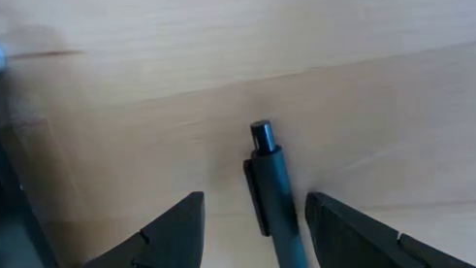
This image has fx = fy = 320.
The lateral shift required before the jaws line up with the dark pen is 0.008 m to the right.
